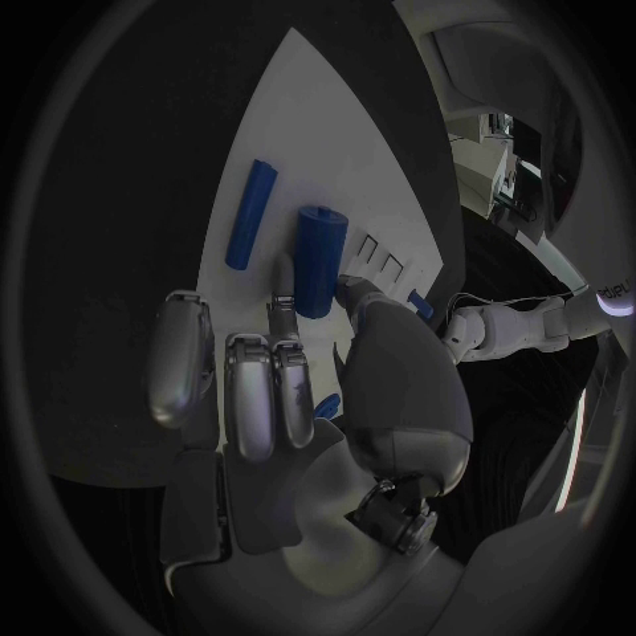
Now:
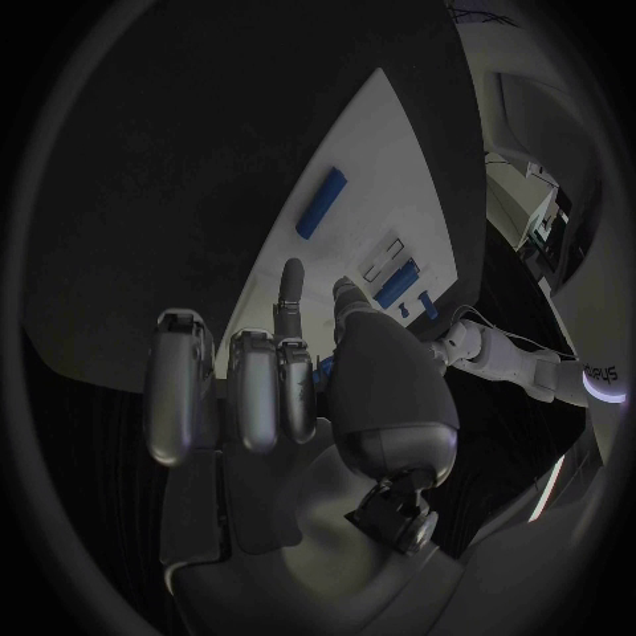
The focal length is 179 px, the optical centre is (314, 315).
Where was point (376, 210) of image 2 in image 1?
[333, 206]
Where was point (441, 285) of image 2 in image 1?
[429, 277]
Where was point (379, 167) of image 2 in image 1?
[323, 148]
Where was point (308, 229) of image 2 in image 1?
[242, 255]
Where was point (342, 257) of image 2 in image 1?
hidden
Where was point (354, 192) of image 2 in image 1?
[297, 189]
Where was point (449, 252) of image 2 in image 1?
[430, 238]
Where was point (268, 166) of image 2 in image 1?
[176, 188]
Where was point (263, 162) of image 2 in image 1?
[169, 185]
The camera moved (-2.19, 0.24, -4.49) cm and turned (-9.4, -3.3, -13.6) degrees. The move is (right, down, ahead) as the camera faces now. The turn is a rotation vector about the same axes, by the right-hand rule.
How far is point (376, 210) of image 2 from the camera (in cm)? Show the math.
Match in image 1: (333, 206)
Lens distortion: too large to triangulate
Depth ≈ 15.8 cm
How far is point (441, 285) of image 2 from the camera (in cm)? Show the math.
Match in image 1: (429, 277)
Lens distortion: too large to triangulate
Depth ≈ 32.3 cm
